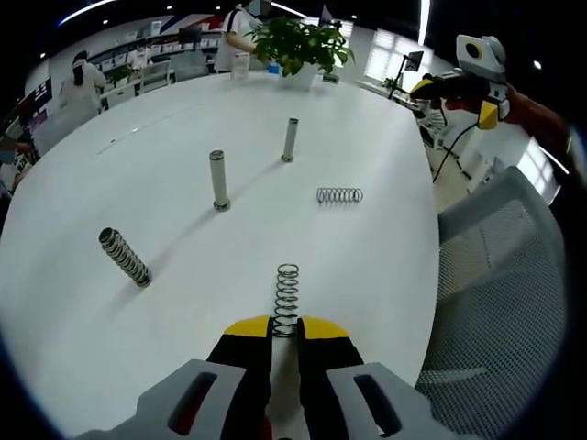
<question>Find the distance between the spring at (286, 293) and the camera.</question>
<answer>Approx. 13.4cm.</answer>
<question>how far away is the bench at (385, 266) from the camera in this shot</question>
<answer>Approx. 16.1cm.</answer>
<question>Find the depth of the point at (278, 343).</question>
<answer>Approx. 11.0cm.</answer>
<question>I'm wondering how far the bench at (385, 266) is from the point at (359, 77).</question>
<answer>Approx. 573.6cm.</answer>
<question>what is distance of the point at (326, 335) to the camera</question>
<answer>Approx. 8.2cm.</answer>
